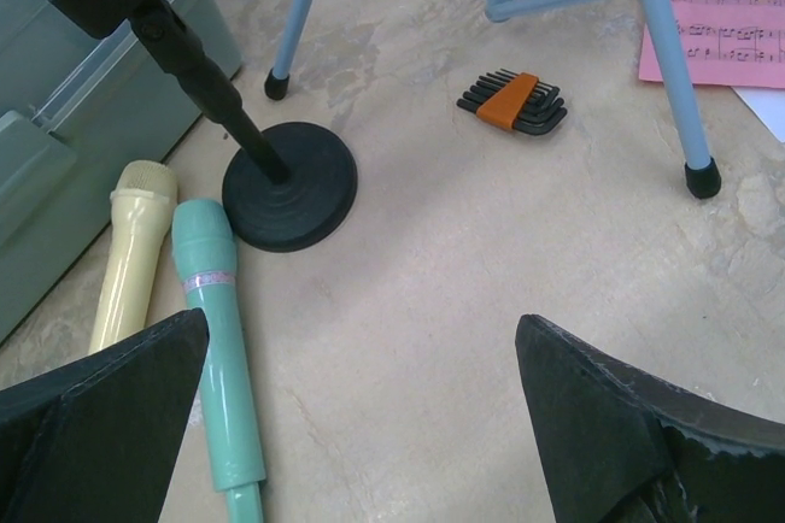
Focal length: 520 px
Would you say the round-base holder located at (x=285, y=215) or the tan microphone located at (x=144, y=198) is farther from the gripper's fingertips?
the tan microphone
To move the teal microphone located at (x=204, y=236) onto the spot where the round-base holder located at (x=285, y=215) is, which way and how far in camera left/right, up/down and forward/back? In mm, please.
right by 55 mm; up by 16 mm; forward by 18 mm
